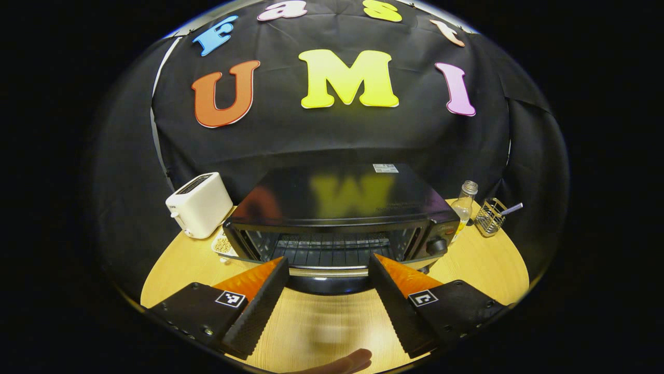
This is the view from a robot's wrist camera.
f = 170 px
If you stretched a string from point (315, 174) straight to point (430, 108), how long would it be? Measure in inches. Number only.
19.9
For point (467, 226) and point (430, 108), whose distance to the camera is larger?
point (430, 108)
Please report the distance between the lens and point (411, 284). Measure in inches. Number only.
3.3
